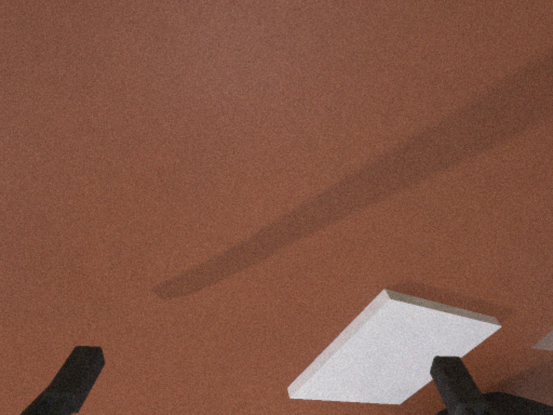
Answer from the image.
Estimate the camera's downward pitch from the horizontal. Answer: 51 degrees
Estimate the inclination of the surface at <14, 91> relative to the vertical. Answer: 90 degrees
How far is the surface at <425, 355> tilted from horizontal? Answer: 0 degrees
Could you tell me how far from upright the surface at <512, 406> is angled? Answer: 45 degrees
